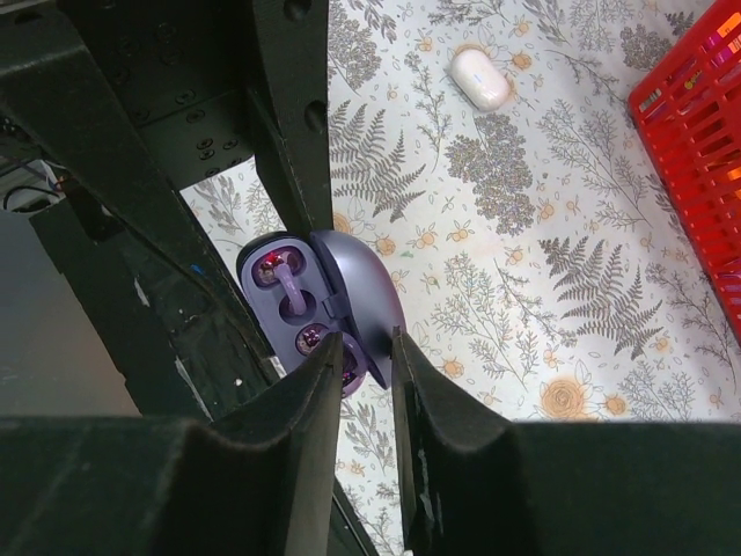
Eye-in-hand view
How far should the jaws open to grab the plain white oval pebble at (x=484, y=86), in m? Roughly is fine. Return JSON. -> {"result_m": 0.04}
